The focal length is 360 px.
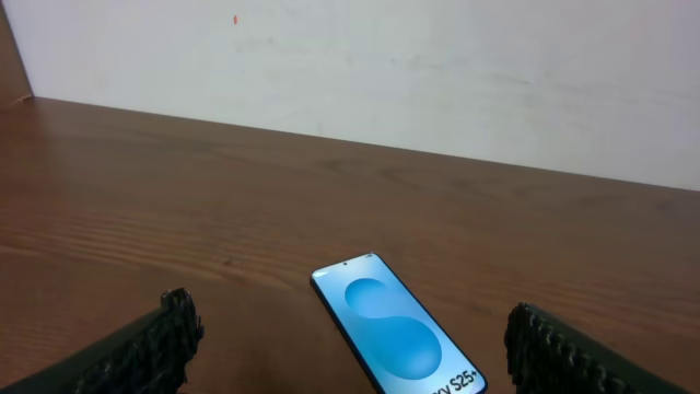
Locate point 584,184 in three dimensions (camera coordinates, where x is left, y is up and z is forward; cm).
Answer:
(-39.6, 2.2, 60.2)

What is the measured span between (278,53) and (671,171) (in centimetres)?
71.5

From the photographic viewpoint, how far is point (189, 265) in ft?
1.076

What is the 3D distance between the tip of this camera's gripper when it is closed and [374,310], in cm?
21.7

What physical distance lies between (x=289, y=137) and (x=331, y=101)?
0.095m

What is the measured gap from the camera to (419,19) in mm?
520

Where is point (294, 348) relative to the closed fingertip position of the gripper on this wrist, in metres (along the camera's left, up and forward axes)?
(0.043, -0.082, 0.176)

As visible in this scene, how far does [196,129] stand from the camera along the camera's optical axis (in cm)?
58.3

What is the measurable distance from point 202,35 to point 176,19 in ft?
0.140

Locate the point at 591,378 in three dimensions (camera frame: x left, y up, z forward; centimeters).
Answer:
(-4.4, -3.3, 6.4)

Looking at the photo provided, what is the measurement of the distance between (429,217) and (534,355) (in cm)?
37.3

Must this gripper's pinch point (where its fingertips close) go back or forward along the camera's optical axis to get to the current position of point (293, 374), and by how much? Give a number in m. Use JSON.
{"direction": "forward", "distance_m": 0.159}

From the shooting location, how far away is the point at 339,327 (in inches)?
11.38

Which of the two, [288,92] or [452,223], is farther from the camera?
[288,92]

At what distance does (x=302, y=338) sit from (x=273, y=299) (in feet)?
0.153

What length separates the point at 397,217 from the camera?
443 mm

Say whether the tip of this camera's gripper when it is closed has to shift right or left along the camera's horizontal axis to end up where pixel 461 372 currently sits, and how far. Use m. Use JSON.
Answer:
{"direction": "right", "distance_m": 0.081}

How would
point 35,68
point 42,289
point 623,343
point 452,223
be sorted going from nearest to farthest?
point 42,289 < point 623,343 < point 452,223 < point 35,68

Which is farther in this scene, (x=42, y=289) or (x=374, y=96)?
(x=374, y=96)

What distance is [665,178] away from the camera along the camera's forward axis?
64.0 centimetres

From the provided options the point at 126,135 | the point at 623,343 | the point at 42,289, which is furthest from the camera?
the point at 126,135

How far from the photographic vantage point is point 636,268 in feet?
1.358

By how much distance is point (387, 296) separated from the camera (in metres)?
0.317

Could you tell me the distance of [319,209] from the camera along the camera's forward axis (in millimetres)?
435

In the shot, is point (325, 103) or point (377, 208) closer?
point (377, 208)

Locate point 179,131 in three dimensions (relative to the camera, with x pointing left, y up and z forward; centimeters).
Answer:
(27.7, 10.5, 56.7)

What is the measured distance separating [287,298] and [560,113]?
53.7 cm
